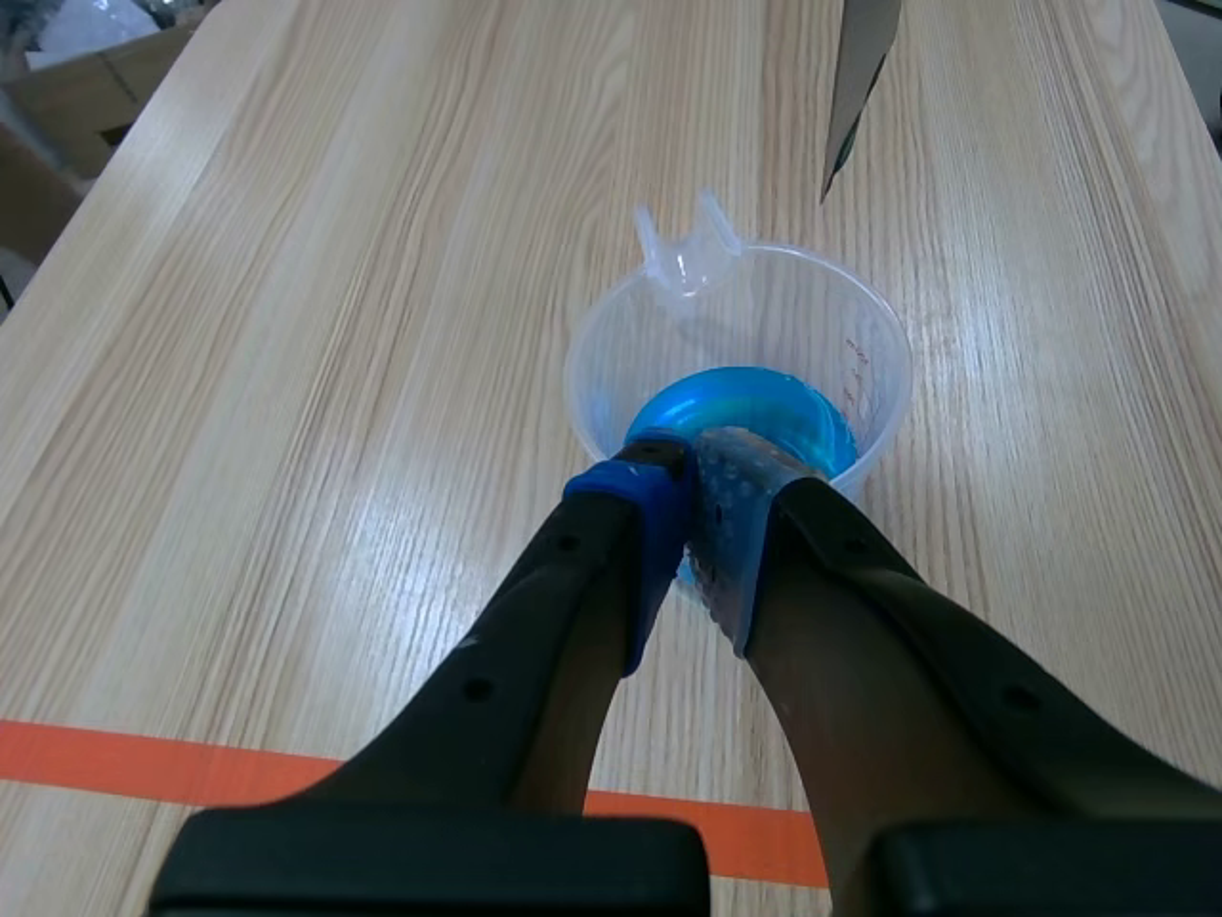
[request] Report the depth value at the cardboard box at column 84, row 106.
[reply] About 1287 mm.
